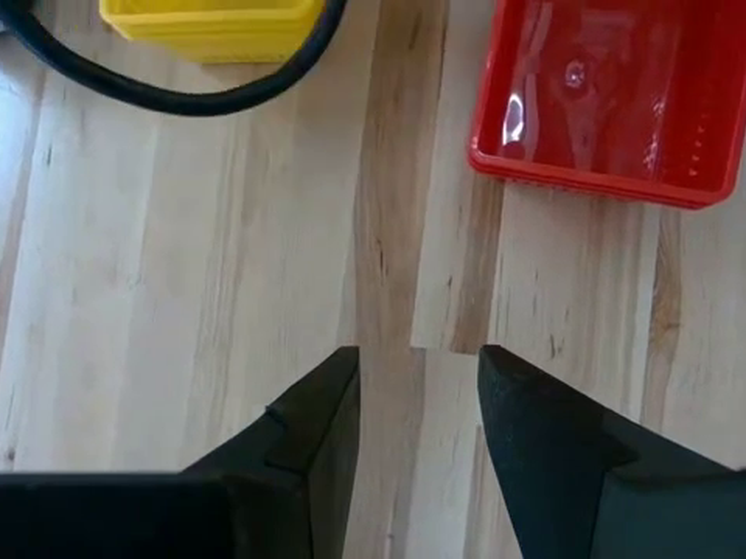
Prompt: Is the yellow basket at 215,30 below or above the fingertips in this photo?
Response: above

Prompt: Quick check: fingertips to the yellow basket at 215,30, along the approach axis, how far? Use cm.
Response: 19.4 cm

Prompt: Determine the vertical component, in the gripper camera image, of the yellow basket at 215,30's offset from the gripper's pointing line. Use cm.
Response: 9.1 cm up

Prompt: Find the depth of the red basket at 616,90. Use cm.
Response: 29.1 cm

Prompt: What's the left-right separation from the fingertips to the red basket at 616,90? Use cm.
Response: 12.6 cm right

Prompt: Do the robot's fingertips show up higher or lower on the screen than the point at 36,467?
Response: higher

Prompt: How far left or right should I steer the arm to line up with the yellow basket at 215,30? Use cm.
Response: 9.7 cm left

